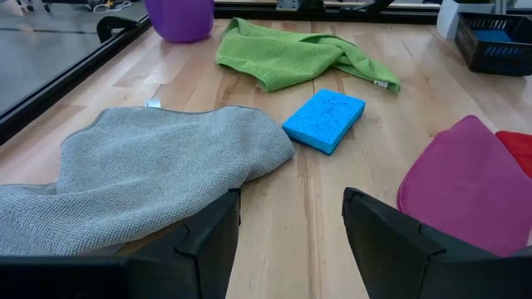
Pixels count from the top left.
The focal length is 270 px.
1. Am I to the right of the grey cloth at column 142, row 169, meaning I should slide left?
yes
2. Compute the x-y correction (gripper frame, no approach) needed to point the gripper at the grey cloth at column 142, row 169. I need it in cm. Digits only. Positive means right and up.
-13.2, -5.0
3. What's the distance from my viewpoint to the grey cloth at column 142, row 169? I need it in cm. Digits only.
26.0
